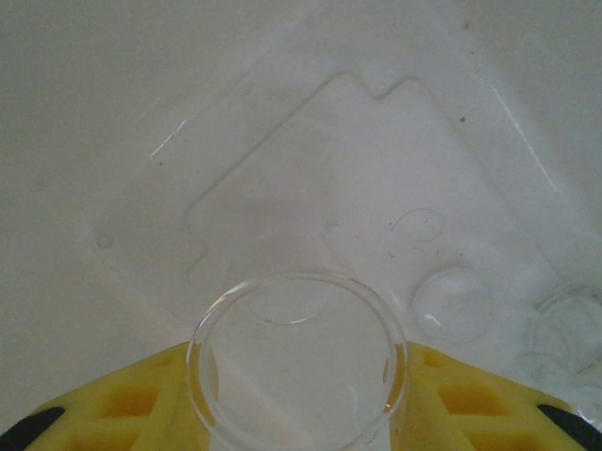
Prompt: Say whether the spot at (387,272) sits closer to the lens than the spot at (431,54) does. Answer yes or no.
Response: No.

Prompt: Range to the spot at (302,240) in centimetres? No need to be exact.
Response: Roughly 17 cm.

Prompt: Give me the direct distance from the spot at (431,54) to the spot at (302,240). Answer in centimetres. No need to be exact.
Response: Roughly 9 cm.

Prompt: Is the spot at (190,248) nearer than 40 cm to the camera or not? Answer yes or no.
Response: Yes.

